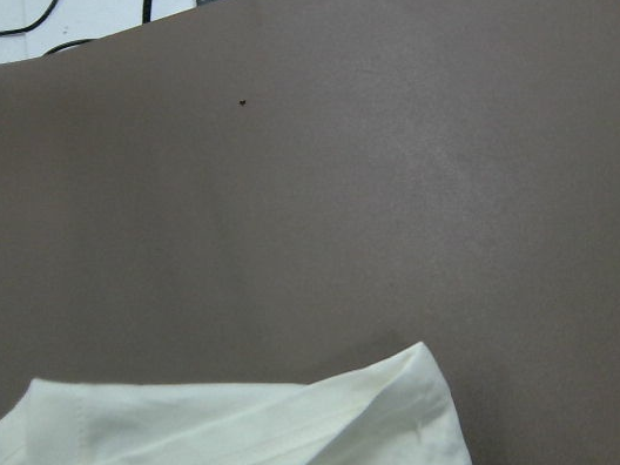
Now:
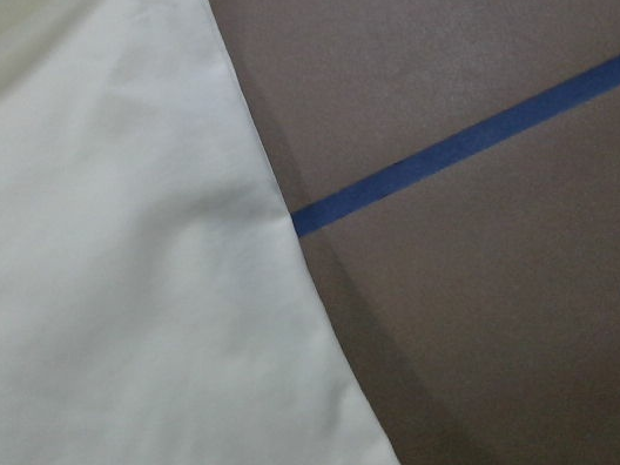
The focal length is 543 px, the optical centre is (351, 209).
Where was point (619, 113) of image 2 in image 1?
out of view
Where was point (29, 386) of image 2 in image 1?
out of view
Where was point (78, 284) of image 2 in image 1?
out of view
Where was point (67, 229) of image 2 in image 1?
out of view
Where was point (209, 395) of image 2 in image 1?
out of view
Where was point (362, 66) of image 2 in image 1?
out of view
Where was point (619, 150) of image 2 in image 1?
out of view
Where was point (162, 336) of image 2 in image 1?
out of view
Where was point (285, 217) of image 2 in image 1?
out of view
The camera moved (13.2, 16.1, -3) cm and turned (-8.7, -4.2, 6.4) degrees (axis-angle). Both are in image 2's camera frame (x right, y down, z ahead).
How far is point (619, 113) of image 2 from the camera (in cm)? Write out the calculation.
Same point in image 1: out of view, so can't triangulate
Depth: about 18.6 cm
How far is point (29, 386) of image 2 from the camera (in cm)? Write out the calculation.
Same point in image 1: out of view, so can't triangulate
Depth: about 19.9 cm
